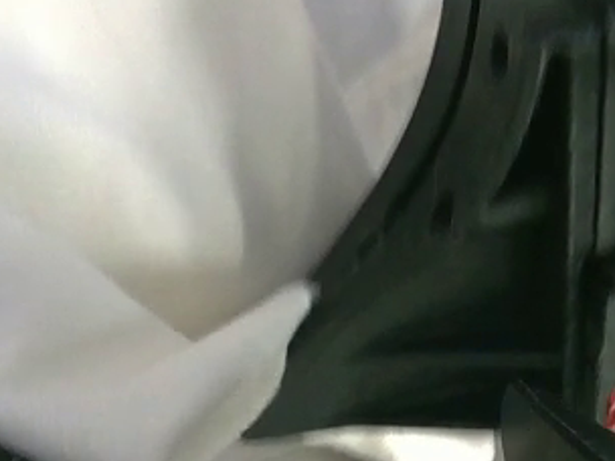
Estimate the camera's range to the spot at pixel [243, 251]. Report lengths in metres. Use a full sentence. The estimated depth of the spot at pixel [243, 251] from the camera is 0.196 m.
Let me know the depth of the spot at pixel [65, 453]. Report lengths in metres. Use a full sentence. Looking through the camera, the spot at pixel [65, 453] is about 0.107 m away.
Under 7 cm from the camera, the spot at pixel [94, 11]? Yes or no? no
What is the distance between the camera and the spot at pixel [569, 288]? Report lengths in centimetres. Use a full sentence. From the viewpoint of this photo, the spot at pixel [569, 288] is 15.2 cm away.
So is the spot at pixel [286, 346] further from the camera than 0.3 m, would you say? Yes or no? no
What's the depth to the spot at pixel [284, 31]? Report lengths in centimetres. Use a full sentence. The camera is separated from the spot at pixel [284, 31] by 20.8 cm.
